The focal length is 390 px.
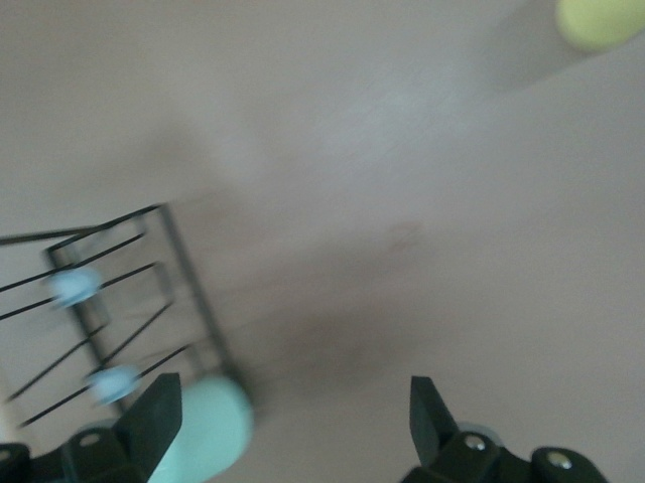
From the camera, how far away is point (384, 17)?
344 millimetres

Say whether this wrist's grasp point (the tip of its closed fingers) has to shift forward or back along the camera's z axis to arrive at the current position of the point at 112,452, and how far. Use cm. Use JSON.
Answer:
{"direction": "back", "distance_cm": 6.1}

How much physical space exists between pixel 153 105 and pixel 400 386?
1.191ft

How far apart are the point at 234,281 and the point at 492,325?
0.828 feet

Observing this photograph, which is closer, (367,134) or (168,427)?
(168,427)

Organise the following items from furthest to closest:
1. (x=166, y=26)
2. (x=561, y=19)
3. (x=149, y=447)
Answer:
(x=166, y=26)
(x=561, y=19)
(x=149, y=447)

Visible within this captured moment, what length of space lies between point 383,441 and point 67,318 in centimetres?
34.9

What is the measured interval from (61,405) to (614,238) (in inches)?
22.74

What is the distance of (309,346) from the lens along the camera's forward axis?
38.6cm

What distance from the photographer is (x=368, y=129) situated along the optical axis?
0.36 metres

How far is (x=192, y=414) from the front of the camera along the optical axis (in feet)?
1.17

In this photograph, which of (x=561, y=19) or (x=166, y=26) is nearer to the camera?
(x=561, y=19)

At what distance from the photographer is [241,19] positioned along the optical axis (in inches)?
13.90

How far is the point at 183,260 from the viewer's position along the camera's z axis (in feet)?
1.26

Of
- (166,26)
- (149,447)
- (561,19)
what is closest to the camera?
(149,447)

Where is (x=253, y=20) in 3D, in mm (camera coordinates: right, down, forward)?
(-65, -203, 352)

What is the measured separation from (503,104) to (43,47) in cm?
43.3

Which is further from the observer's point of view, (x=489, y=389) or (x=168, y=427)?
(x=489, y=389)

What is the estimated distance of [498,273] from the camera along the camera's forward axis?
14.34 inches

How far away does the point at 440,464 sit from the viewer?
0.315 feet

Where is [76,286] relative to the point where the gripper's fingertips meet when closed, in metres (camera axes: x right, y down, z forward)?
(-0.145, -0.033, 0.079)

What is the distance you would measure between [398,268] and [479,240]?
0.08 m

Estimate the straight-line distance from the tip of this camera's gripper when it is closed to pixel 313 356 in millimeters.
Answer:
230

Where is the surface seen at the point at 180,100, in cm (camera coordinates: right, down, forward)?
(-13.6, -13.5, 36.6)

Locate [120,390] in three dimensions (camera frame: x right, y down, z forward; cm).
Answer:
(-12.9, 9.3, 24.4)

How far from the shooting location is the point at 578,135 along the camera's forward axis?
0.34 m

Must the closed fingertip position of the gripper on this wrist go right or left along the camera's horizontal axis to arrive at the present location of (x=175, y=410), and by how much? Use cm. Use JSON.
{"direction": "left", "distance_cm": 4.6}
